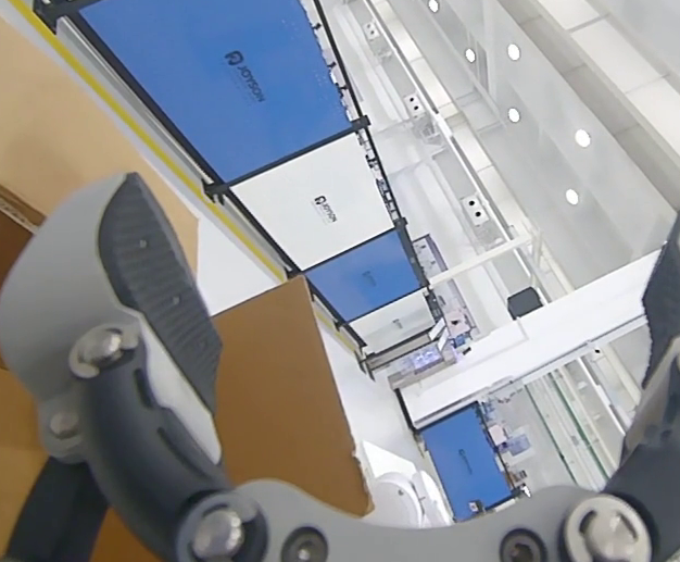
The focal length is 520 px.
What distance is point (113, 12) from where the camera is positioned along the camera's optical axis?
238.3 cm

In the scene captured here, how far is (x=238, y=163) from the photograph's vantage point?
348.3 cm

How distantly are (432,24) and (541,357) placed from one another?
5.10m

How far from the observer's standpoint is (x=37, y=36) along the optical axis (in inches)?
86.50

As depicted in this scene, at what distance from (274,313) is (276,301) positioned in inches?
0.49

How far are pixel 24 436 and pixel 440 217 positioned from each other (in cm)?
688.4

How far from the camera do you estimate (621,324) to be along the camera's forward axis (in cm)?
572.0

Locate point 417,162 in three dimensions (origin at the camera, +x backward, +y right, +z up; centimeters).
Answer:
(-723.7, 110.8, 167.8)

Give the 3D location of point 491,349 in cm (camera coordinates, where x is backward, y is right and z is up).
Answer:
(-638.6, 185.3, -84.2)

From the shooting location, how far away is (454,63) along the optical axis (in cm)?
736.5

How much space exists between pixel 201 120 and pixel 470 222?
15.838 ft

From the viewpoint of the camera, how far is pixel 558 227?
688.1 cm

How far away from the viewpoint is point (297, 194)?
391.1cm

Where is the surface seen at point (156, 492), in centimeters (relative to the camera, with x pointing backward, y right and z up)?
(-7.8, -2.4, -2.8)

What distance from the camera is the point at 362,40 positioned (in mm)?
7362

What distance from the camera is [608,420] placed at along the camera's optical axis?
268.54 inches

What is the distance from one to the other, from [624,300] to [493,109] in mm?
3331

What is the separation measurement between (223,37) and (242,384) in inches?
100.89
